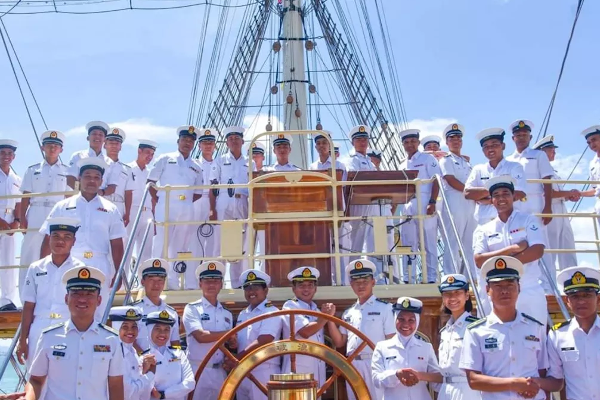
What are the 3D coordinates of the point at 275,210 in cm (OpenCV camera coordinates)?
(-23, 10, 619)

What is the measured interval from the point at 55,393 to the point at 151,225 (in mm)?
3202

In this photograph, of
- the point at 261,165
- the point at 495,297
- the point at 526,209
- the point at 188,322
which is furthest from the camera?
the point at 261,165

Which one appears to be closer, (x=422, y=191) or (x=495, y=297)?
(x=495, y=297)

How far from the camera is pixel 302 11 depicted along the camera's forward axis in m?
16.4

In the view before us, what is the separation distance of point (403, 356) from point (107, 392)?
6.58 feet

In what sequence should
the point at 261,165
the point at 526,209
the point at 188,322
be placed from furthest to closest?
the point at 261,165, the point at 526,209, the point at 188,322

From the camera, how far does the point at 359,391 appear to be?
169 inches

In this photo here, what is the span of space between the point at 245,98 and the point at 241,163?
10.7m

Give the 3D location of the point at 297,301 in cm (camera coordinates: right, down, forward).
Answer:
(-2, 81, 533)

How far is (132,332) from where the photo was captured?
4.52 m

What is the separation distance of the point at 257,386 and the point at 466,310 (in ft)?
5.29

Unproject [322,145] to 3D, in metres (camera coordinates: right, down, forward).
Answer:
(0.27, -0.63, 7.66)

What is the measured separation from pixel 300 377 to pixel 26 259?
13.2 ft

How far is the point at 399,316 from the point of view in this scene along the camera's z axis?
4720 mm

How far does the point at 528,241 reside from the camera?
474 centimetres

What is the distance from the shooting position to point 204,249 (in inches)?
288

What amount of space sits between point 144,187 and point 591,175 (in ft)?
16.4

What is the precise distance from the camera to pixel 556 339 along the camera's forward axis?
12.7 feet

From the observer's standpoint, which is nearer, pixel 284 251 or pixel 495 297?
pixel 495 297

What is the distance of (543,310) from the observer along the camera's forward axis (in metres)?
4.84

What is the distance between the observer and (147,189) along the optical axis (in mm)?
6170

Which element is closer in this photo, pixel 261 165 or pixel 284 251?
pixel 284 251
